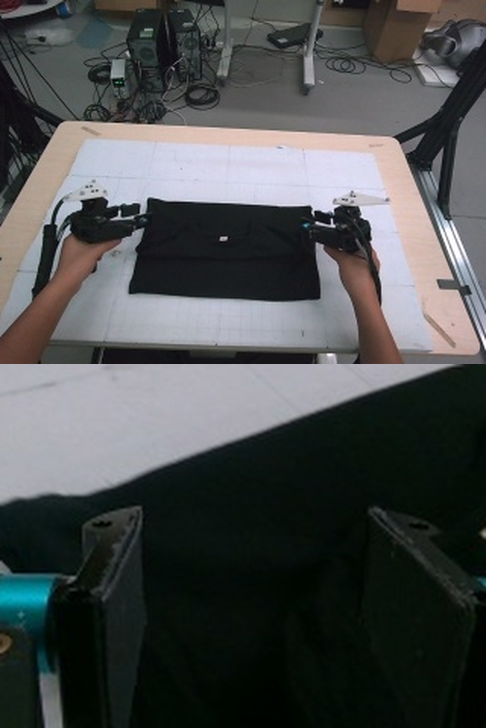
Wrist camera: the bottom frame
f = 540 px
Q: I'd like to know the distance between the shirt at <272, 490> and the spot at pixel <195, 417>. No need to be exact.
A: ~6 cm
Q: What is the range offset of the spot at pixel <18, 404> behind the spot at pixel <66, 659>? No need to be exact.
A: I'd say 15 cm.
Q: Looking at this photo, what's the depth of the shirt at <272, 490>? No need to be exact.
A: About 23 cm from the camera.
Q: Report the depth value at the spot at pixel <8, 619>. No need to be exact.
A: 7 cm or so.
